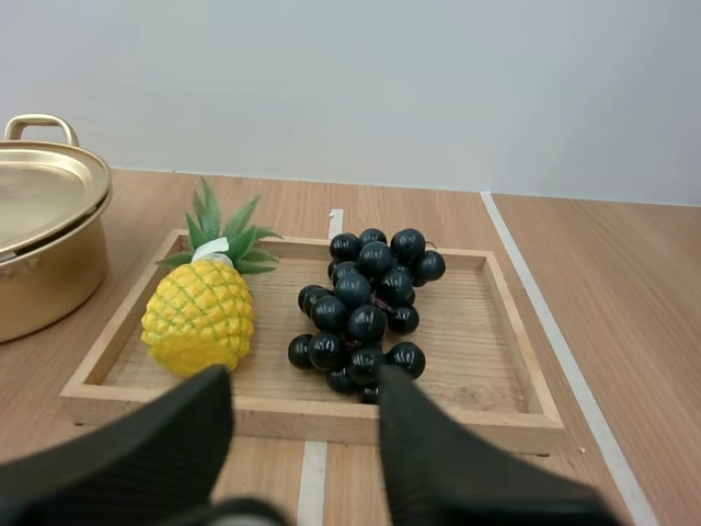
In this image, the depth of the wooden tray near column 504, row 431 is roughly 9 in.
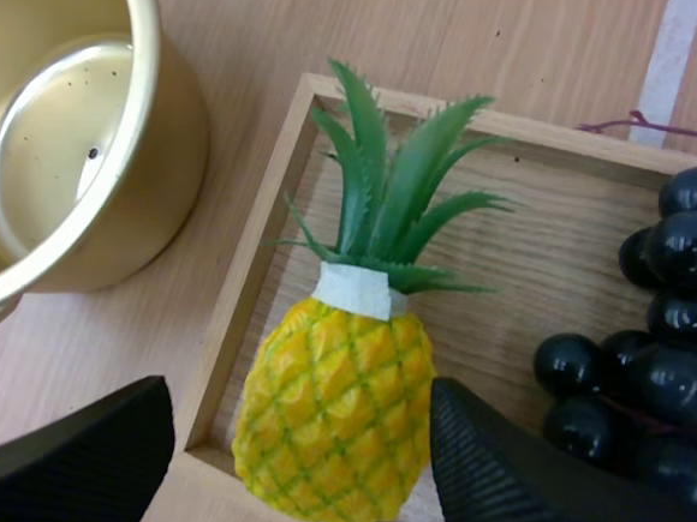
In this image, the depth of the pineapple near column 335, row 414 is roughly 5 in.
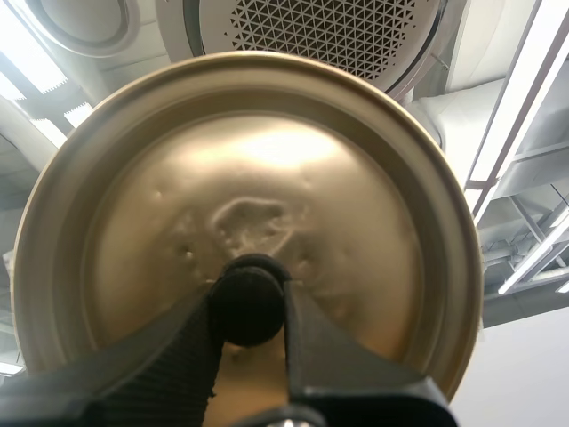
In this image, the depth of the point at column 470, row 185 is roughly 96 in.
